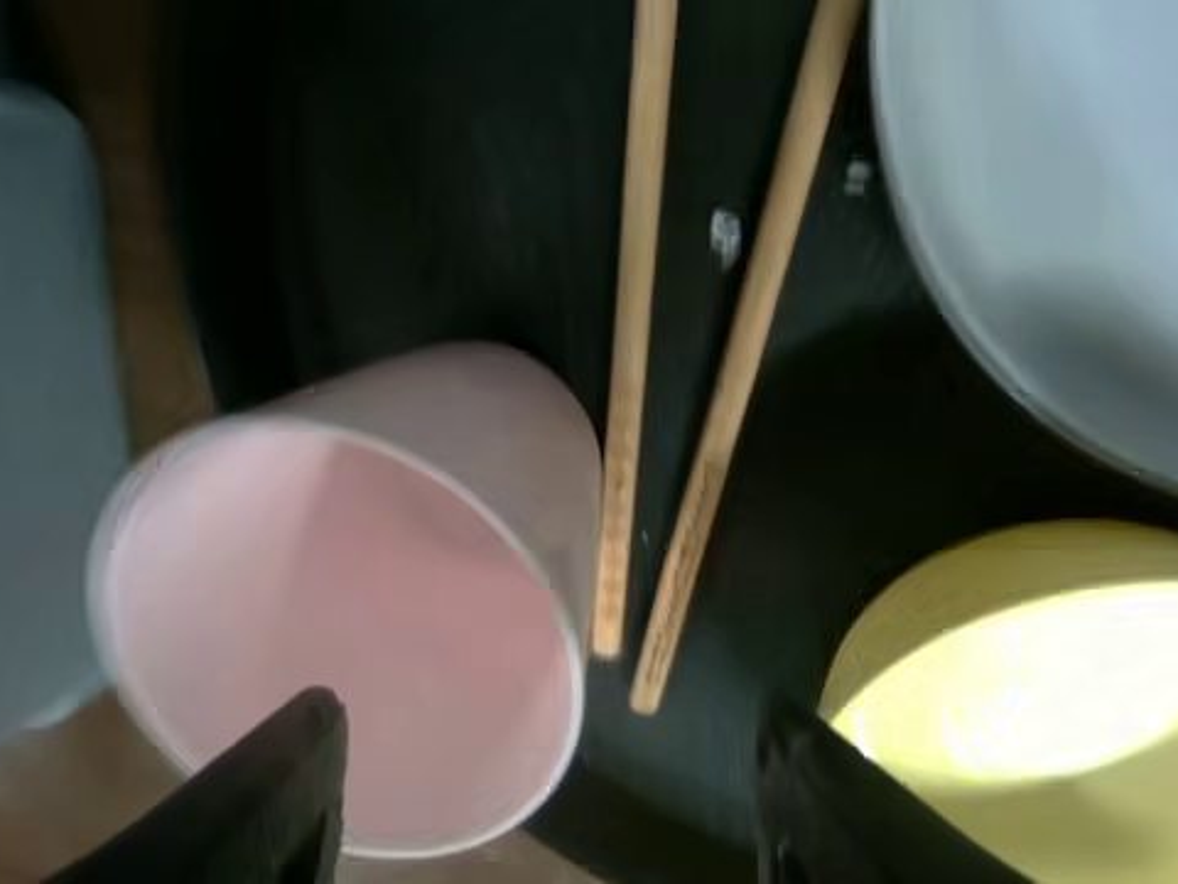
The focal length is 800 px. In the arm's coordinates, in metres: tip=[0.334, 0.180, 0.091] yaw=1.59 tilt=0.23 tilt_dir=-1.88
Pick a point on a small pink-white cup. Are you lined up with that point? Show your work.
Small pink-white cup: pixel (357, 617)
Going straight down, the gripper lands at: (564, 664)
Offset right in the picture ≈ -0.046 m
Offset up in the picture ≈ -0.019 m (measured parallel to the ground, though from here the point appears above the landing spot)
Picture right, in the arm's axes = (cos(yaw), sin(yaw)) = (cos(1.59), sin(1.59)) = (-0.019, 1.000)
Picture up, in the arm's axes = (-sin(yaw), cos(yaw)) = (-1.000, -0.019)
Move = offset right · picture right + offset up · picture up = -0.046 · (-0.019, 1.000) + (-0.019) · (-1.000, -0.019) = (0.020, -0.046) m
Goal = tip + move = (0.334, 0.180) + (0.020, -0.046) = (0.354, 0.134) m
Distance to move = √(0.020² + (-0.046)²) = 0.050 m
Lined up (within 0.02 m)? 0.050 ≥ 0.02, so no
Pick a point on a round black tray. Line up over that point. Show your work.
Round black tray: pixel (381, 173)
Going straight down, the gripper lands at: (564, 664)
Offset right in the picture ≈ -0.059 m
Offset up in the picture ≈ 0.060 m
Picture right, in the arm's axes = (cos(yaw), sin(yaw)) = (cos(1.59), sin(1.59)) = (-0.019, 1.000)
Picture up, in the arm's axes = (-sin(yaw), cos(yaw)) = (-1.000, -0.019)
Move = offset right · picture right + offset up · picture up = -0.059 · (-0.019, 1.000) + 0.060 · (-1.000, -0.019) = (-0.059, -0.060) m
Goal = tip + move = (0.334, 0.180) + (-0.059, -0.060) = (0.275, 0.120) m
Distance to move = √((-0.059)² + (-0.060)²) = 0.084 m
Lined up to begin with (within 0.02 m)? 0.084 ≥ 0.02, so no
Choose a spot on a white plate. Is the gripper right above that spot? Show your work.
White plate: pixel (1139, 224)
Going straight down, the gripper lands at: (564, 664)
Offset right in the picture ≈ 0.091 m
Offset up in the picture ≈ 0.053 m
Picture right, in the arm's axes = (cos(yaw), sin(yaw)) = (cos(1.59), sin(1.59)) = (-0.019, 1.000)
Picture up, in the arm's axes = (-sin(yaw), cos(yaw)) = (-1.000, -0.019)
Move = offset right · picture right + offset up · picture up = 0.091 · (-0.019, 1.000) + 0.053 · (-1.000, -0.019) = (-0.055, 0.090) m
Goal = tip + move = (0.334, 0.180) + (-0.055, 0.090) = (0.279, 0.270) m
Distance to move = √((-0.055)² + 0.090²) = 0.105 m
Lined up (within 0.02 m)? 0.105 ≥ 0.02, so no
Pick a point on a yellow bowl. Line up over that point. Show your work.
Yellow bowl: pixel (1066, 715)
Going straight down, the gripper lands at: (564, 664)
Offset right in the picture ≈ 0.102 m
Offset up in the picture ≈ -0.057 m
Picture right, in the arm's axes = (cos(yaw), sin(yaw)) = (cos(1.59), sin(1.59)) = (-0.019, 1.000)
Picture up, in the arm's axes = (-sin(yaw), cos(yaw)) = (-1.000, -0.019)
Move = offset right · picture right + offset up · picture up = 0.102 · (-0.019, 1.000) + (-0.057) · (-1.000, -0.019) = (0.055, 0.103) m
Goal = tip + move = (0.334, 0.180) + (0.055, 0.103) = (0.389, 0.283) m
Distance to move = √(0.055² + 0.103²) = 0.117 m
Lined up to begin with (within 0.02 m)? 0.117 ≥ 0.02, so no
